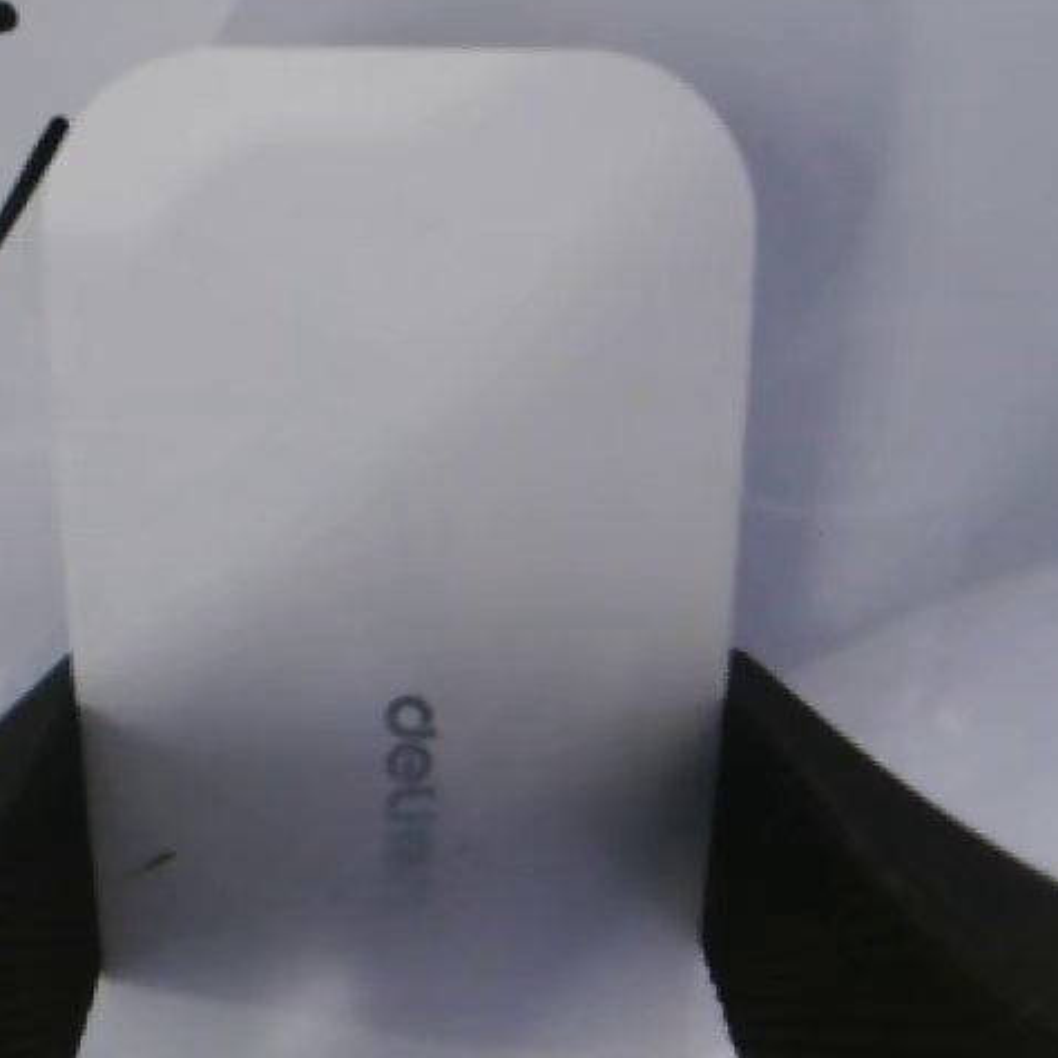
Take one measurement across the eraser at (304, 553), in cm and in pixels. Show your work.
Real span ~ 6.0 cm
Opposite edges: (65, 553), (735, 553)
Apparent span = 735 - 65 = 670 px
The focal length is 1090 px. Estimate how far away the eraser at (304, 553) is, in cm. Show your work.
Depth = focal length * real span / apparent span = 1090 * 6.0 / 670 = 9.8 cm
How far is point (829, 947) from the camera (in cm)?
8.3
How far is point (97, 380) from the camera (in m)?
0.095
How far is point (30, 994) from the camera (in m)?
0.089
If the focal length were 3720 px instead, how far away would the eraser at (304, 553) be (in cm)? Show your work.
Depth = focal length * real span / apparent span = 3720 * 6.0 / 670 = 33.3 cm
